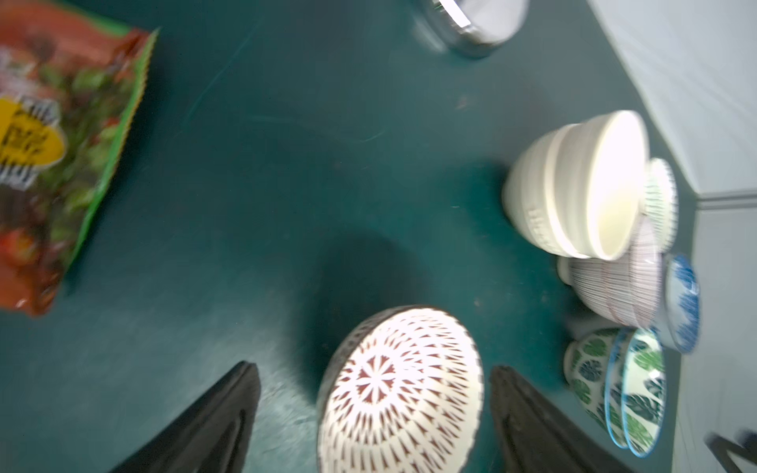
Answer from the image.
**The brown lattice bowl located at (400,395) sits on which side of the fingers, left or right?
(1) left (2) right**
2

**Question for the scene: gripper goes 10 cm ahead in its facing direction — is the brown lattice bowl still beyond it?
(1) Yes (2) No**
2

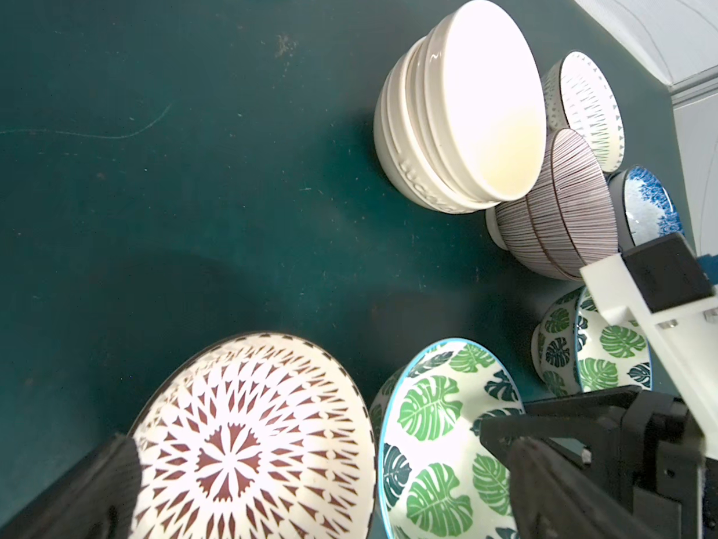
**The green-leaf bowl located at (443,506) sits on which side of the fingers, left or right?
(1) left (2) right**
2

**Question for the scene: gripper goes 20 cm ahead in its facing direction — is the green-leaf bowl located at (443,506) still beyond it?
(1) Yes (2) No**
2

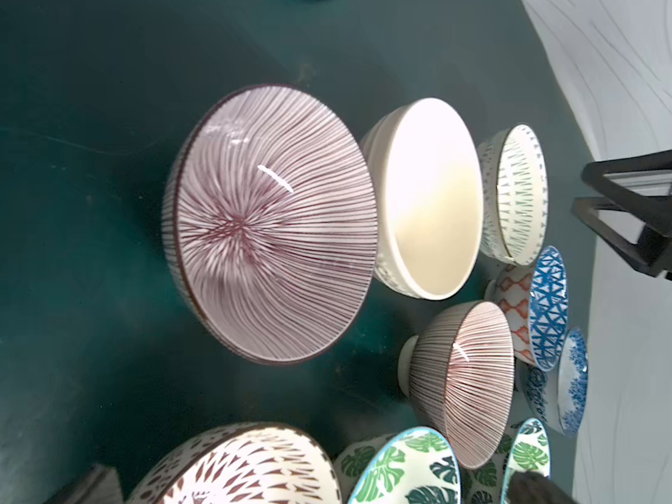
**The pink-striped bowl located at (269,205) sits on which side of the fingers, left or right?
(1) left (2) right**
1

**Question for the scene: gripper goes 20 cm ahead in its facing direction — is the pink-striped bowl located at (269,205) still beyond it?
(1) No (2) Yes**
1

